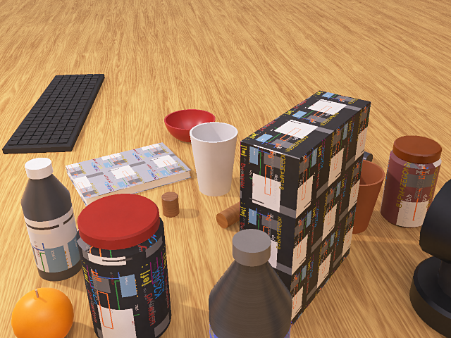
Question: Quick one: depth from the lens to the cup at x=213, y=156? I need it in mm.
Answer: From where the picture was taken, the cup at x=213, y=156 is about 768 mm away.

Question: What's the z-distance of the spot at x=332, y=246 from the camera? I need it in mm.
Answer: Relative to the camera, the spot at x=332, y=246 sits at a depth of 608 mm.

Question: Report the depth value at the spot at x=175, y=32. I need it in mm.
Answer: The depth at the spot at x=175, y=32 is 1774 mm.

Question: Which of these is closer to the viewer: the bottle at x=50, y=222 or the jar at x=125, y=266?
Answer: In the depth comparison of the bottle at x=50, y=222 and the jar at x=125, y=266, the closer one is the jar.

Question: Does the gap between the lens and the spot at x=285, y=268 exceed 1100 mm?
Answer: No.

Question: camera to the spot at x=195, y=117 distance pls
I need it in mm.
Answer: The camera is separated from the spot at x=195, y=117 by 1036 mm.

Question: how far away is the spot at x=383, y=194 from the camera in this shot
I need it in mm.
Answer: In camera coordinates, the spot at x=383, y=194 has a depth of 741 mm.

